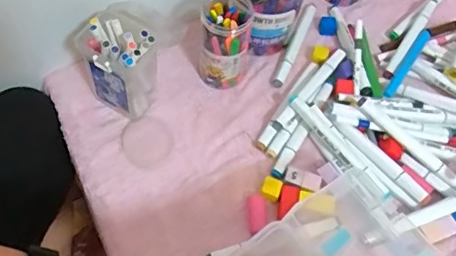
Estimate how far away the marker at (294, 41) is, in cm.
68.4
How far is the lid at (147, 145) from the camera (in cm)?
60.8
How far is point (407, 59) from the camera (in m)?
0.65
